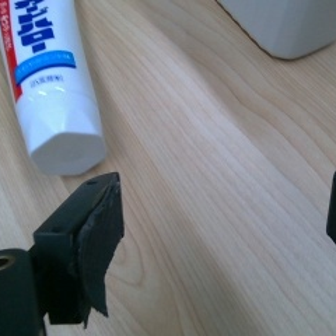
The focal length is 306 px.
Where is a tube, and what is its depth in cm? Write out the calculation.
Location: (47, 76)
Opposite edges: (12, 93), (89, 70)
Apparent span = √((89 − 12)² + (93 − 70)²) = 80 px
True span ≈ 4.0 cm
Depth = focal length × true span ÷ apparent span = 306 × 4.0 ÷ 80 = 15.3 cm
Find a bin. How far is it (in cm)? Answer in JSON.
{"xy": [289, 24], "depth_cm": 18.5}
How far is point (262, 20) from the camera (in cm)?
20.0
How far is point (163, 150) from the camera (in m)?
0.18
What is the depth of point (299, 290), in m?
0.15
